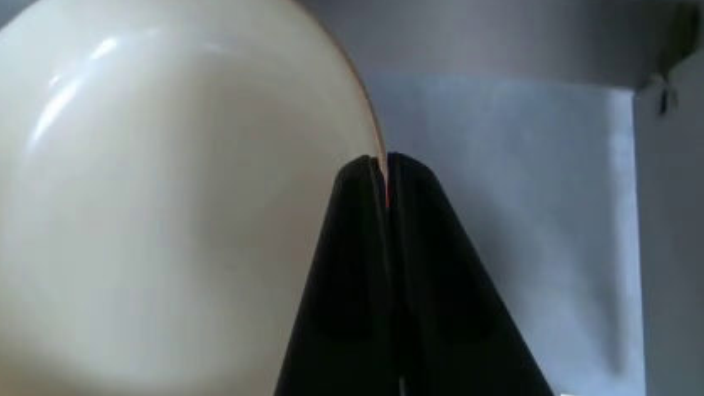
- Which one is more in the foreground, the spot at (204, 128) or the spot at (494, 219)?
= spot at (204, 128)
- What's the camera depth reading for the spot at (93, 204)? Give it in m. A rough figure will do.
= 0.20
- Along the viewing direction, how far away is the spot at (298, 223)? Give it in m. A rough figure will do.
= 0.19
